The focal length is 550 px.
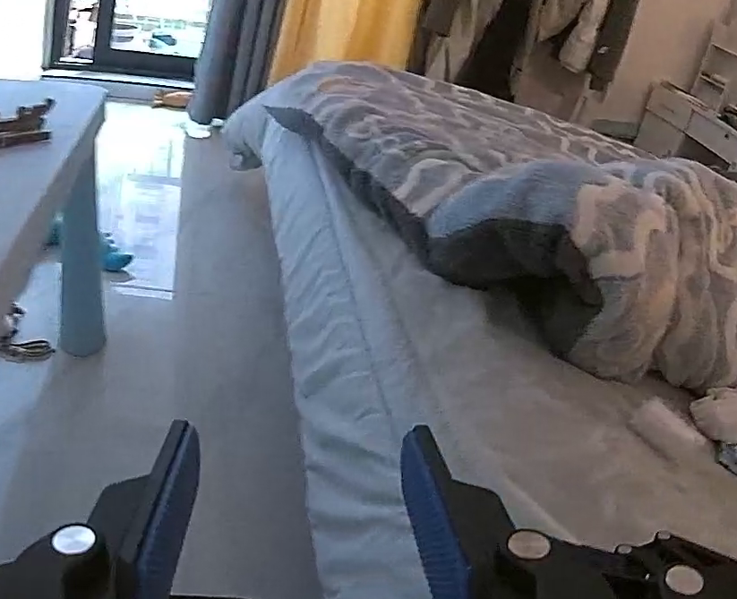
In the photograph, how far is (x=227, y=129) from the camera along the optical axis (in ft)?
4.28

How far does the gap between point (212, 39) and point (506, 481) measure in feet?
5.79

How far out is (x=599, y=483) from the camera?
34.4cm

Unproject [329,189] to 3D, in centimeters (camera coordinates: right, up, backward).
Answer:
(-5.2, 15.2, -75.0)

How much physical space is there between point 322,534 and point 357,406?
134 mm

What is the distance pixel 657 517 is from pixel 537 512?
4.25 inches

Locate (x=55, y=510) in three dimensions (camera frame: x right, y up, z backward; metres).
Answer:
(-0.419, -0.293, -0.623)

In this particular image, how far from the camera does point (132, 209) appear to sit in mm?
1281

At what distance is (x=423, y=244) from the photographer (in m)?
0.53

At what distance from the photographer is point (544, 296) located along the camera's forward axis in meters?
0.48

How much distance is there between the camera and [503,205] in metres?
0.42

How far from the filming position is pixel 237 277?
117.9cm

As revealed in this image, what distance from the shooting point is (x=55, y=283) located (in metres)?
0.98

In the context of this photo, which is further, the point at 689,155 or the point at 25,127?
the point at 689,155

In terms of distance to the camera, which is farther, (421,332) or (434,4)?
(434,4)

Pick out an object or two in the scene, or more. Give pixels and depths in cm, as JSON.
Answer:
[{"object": "bed", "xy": [481, 395], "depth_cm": 40.2}]

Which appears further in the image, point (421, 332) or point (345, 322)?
point (345, 322)

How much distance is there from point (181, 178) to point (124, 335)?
693 millimetres
